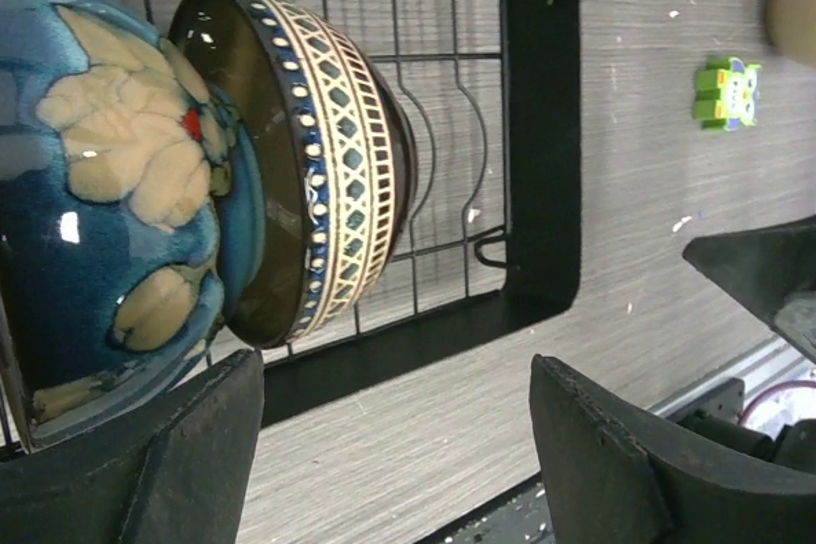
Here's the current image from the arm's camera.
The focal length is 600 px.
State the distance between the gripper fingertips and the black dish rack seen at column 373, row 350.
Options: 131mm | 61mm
131mm
